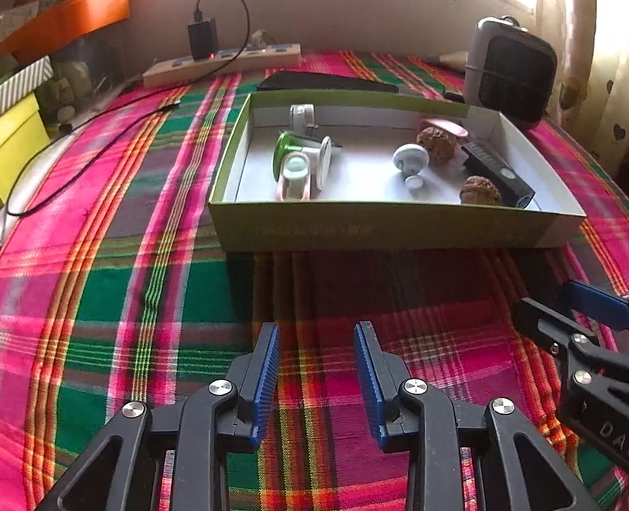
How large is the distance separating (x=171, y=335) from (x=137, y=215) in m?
0.10

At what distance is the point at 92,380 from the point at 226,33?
23.66 inches

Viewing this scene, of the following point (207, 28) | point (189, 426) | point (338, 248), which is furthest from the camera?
point (207, 28)

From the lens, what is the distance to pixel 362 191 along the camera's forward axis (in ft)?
0.64

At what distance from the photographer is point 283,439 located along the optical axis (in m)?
0.10

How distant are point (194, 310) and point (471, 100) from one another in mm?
370

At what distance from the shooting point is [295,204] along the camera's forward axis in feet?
0.44

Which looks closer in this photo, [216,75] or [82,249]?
[82,249]

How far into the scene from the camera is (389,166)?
0.698 ft

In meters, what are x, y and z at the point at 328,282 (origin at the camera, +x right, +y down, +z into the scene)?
(0.007, 0.014, 0.152)

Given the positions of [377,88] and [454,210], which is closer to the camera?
[454,210]

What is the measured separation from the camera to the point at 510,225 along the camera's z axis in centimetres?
14.6

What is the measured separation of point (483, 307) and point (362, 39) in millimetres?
567

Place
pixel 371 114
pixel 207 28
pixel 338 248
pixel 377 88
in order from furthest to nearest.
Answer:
pixel 207 28 > pixel 377 88 > pixel 371 114 > pixel 338 248

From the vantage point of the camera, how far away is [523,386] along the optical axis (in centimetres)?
11.3

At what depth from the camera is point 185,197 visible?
7.58 inches

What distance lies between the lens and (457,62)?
0.43m

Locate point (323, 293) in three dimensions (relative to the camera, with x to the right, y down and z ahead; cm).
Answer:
(0.5, 1.9, 14.8)

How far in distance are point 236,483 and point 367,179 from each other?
19.6 centimetres

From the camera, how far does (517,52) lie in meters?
0.22

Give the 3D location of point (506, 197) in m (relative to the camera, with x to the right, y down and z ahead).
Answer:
(0.139, -0.042, 0.179)

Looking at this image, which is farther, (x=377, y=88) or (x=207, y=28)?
(x=207, y=28)

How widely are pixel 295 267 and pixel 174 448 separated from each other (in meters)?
0.11
